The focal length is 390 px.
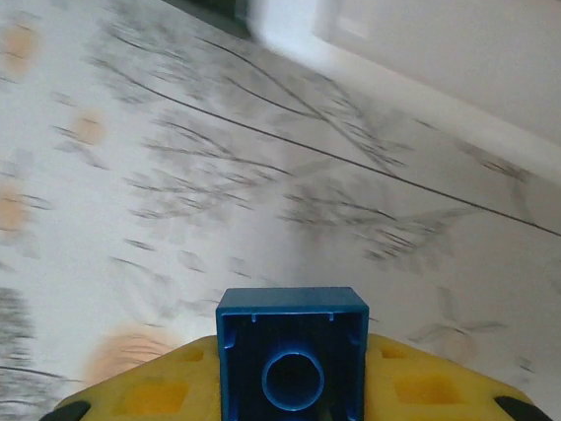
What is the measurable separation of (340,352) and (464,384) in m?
0.025

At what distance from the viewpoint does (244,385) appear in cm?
8.2

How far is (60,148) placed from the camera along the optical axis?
5.18 inches

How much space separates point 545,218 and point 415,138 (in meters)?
0.040

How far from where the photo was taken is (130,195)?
0.413 feet

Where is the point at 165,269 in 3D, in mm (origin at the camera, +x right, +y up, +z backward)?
(-37, -19, -123)

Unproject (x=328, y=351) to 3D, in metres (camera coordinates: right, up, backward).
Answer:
(0.010, -0.030, -0.083)

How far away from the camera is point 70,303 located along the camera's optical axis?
13.0 cm

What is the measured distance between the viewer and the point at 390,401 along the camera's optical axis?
0.210 feet

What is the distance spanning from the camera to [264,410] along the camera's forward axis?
0.267 feet

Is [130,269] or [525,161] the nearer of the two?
[525,161]

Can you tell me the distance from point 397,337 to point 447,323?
14mm

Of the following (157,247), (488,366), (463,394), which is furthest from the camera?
(157,247)

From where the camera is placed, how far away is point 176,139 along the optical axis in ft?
0.403

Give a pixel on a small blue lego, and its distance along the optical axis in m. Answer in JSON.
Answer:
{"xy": [293, 369], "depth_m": 0.084}

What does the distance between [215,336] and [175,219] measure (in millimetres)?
46

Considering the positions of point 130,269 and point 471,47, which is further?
point 130,269

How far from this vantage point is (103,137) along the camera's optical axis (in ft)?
0.421
